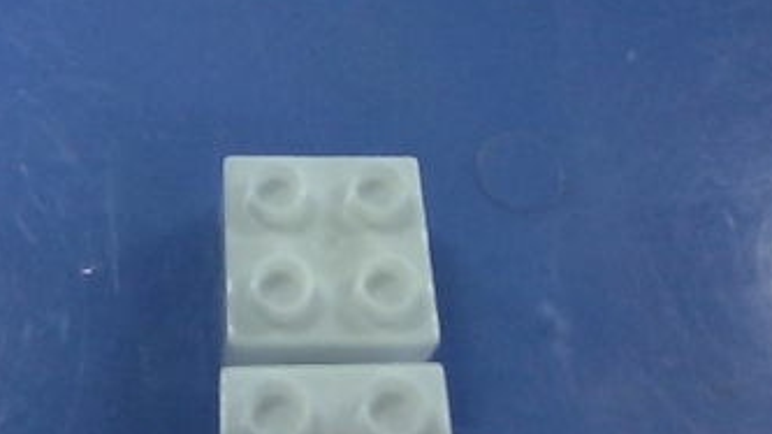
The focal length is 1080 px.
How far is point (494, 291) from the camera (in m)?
0.185
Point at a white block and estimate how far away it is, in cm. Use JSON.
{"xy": [330, 284], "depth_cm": 16.2}
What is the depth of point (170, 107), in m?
0.199
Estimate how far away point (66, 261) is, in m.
0.182
